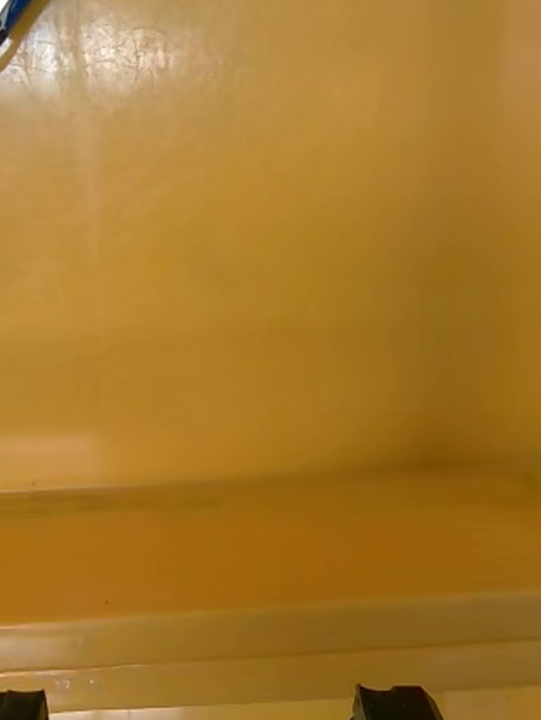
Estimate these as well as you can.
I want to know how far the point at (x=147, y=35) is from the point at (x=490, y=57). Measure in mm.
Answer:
98
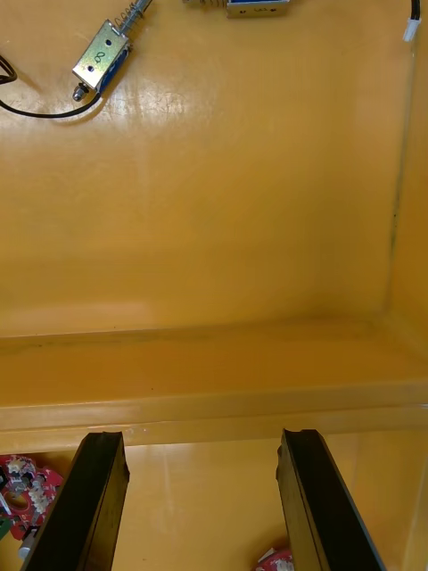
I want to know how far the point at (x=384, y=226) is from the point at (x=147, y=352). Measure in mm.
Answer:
164
